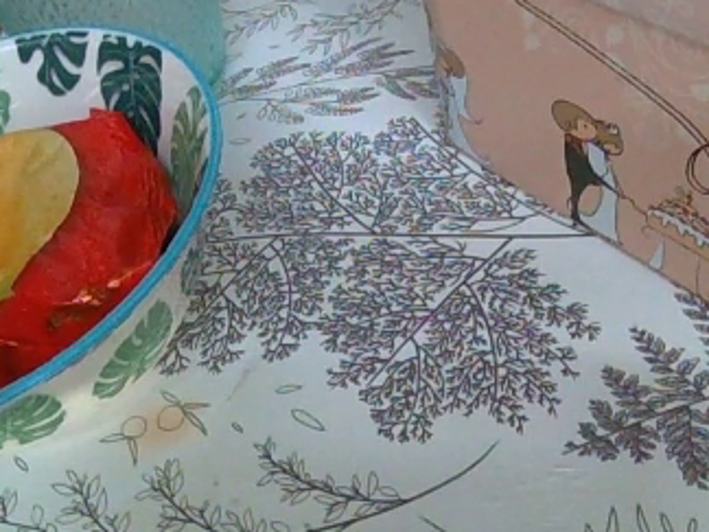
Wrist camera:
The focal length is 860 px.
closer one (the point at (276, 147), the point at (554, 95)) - the point at (554, 95)
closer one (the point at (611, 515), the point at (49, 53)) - the point at (611, 515)
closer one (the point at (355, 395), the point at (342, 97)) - the point at (355, 395)
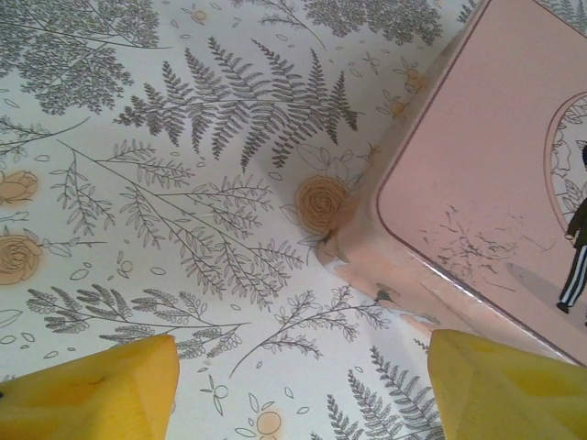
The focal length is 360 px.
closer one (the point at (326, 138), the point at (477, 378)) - the point at (477, 378)
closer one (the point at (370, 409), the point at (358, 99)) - the point at (370, 409)
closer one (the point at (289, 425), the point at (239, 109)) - the point at (289, 425)
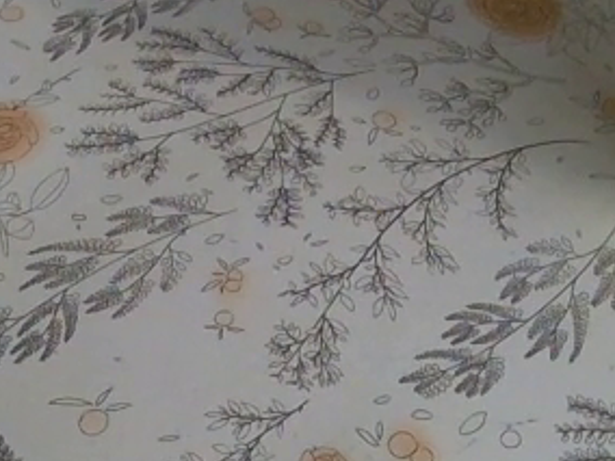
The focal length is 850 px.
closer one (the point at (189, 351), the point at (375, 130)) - the point at (189, 351)
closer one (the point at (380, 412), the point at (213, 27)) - the point at (380, 412)
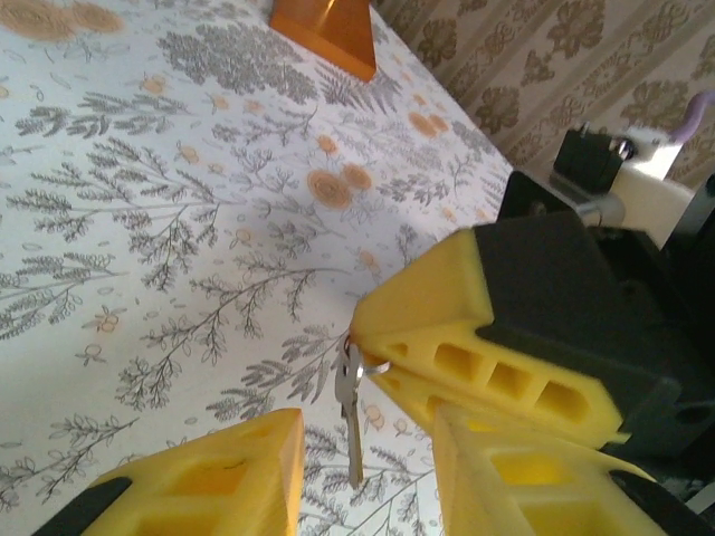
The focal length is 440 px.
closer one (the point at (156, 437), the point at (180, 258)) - the point at (156, 437)
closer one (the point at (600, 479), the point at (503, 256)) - the point at (600, 479)
